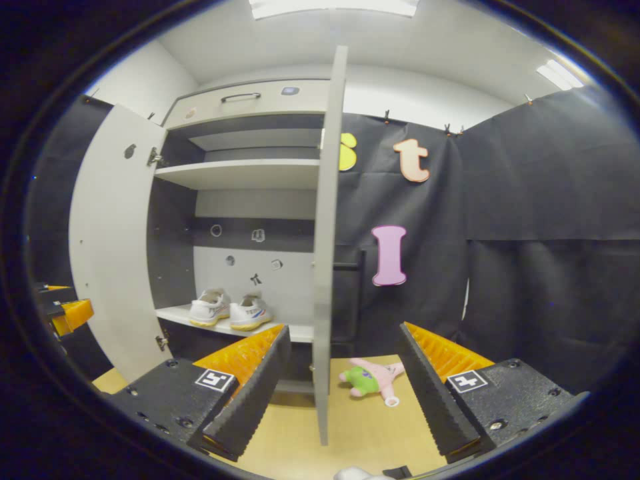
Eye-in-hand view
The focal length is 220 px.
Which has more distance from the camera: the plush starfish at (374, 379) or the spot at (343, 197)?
spot at (343, 197)
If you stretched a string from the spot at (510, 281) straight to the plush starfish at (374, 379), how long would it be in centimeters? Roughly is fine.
72
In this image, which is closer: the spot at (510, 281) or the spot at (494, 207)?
spot at (510, 281)
